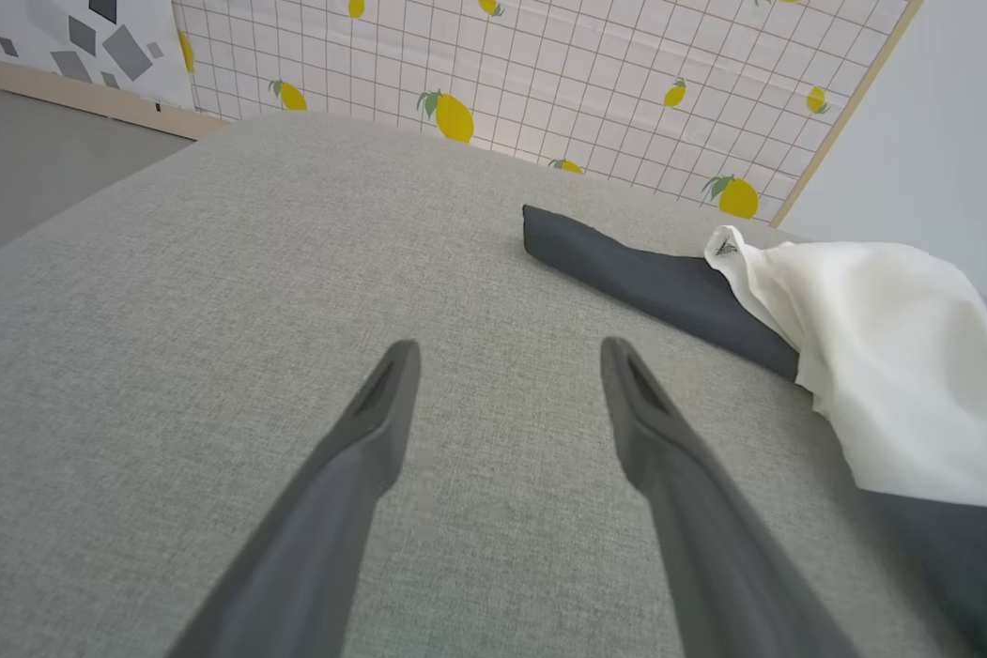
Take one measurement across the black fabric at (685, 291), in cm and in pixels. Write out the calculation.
Physical size: about 16.1 cm
Endpoints: (523, 214), (776, 334)
Size in pixels = sqrt((776 - 523)^2 + (334 - 214)^2) = 280 px
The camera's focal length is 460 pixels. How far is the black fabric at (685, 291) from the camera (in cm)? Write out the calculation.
Distance = focal length * physical size / size in pixels = 460 * 16.1 / 280 = 26.5 cm
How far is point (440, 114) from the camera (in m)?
0.900
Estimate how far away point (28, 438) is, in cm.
16.0
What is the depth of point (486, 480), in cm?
17.6
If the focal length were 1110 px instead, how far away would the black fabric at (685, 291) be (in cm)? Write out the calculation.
Distance = focal length * physical size / size in pixels = 1110 * 16.1 / 280 = 63.8 cm
